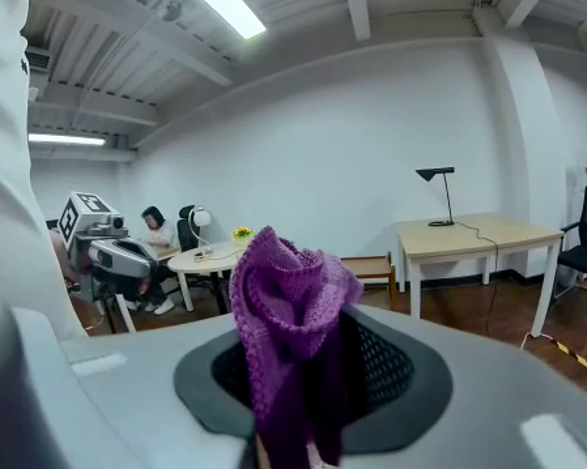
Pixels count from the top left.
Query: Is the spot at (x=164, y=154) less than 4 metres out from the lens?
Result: yep
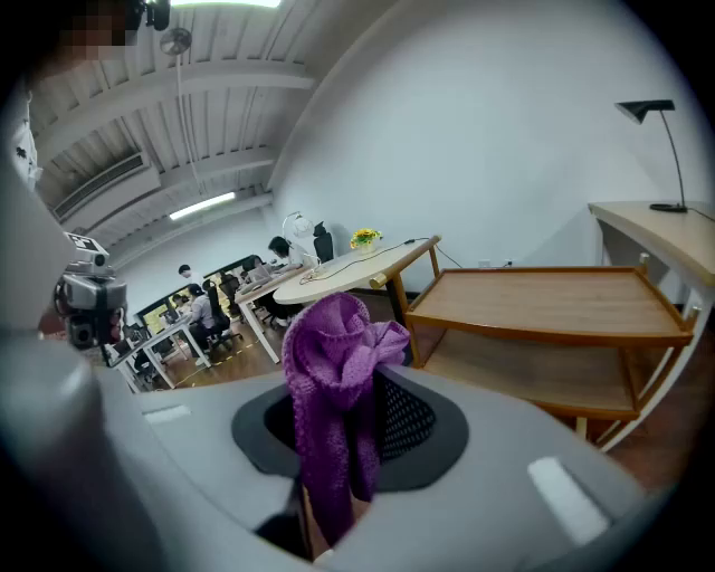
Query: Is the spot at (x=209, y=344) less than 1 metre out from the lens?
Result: nope
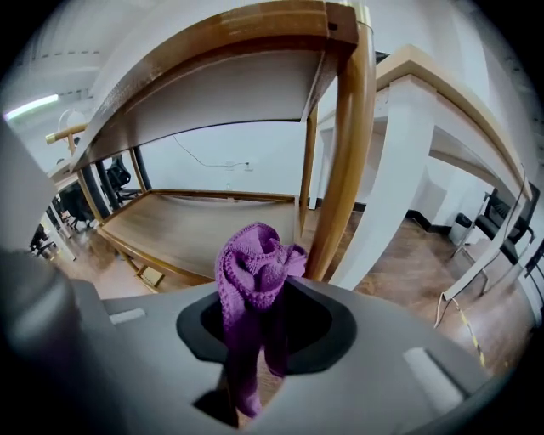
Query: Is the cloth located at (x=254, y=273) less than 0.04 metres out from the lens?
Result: nope
